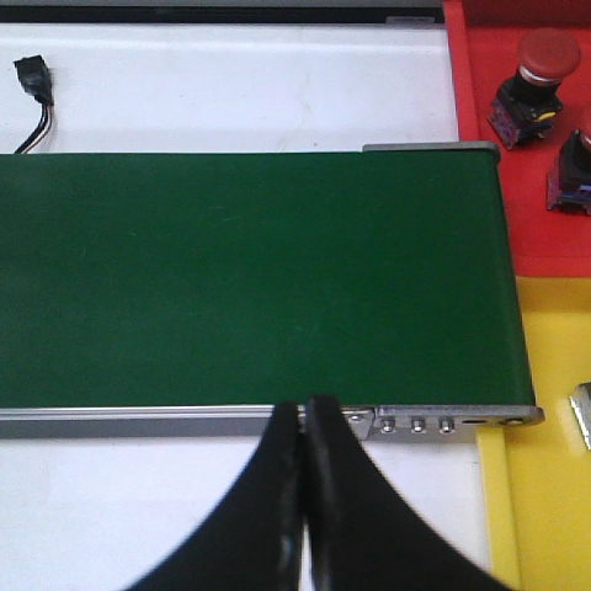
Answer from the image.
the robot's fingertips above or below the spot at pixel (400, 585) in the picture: above
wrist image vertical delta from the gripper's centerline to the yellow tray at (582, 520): 166 millimeters down
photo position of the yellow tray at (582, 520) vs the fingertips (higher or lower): lower
